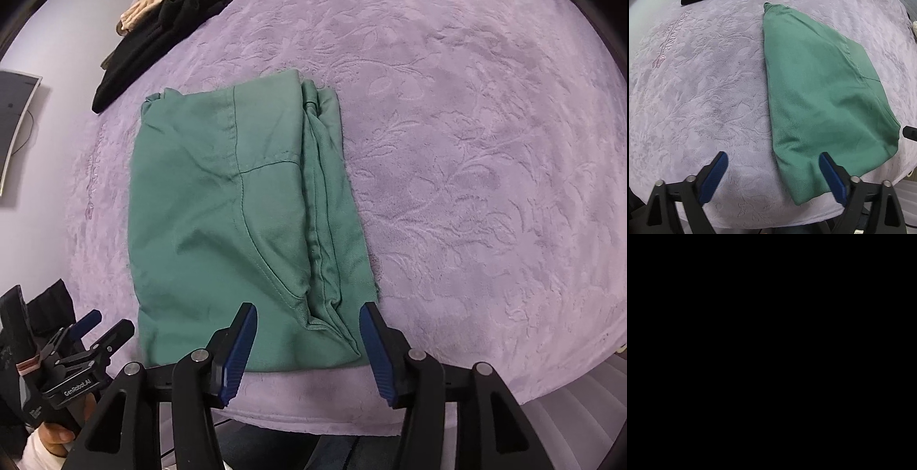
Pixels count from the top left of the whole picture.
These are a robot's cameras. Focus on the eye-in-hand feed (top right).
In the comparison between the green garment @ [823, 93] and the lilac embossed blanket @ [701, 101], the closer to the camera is the green garment.
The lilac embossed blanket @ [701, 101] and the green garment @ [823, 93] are 197 millimeters apart.
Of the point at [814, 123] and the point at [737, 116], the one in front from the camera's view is the point at [814, 123].
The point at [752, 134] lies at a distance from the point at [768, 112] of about 42 millimeters.
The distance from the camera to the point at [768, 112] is 193 millimeters.
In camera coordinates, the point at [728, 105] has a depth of 193 millimeters.
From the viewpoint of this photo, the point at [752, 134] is 186 millimeters away.
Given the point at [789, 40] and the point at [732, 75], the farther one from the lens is the point at [732, 75].
